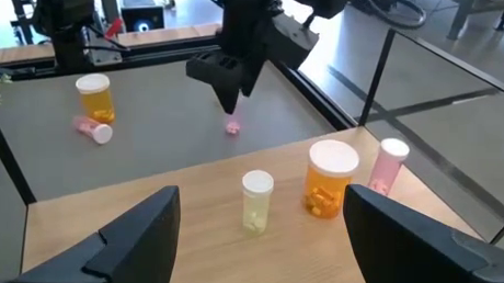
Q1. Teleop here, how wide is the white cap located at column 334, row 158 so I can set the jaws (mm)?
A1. Roughly 44mm.

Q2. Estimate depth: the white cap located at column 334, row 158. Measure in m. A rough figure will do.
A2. Roughly 0.32m from the viewpoint.

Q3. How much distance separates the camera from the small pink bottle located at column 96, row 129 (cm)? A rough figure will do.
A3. Roughly 50cm from the viewpoint.

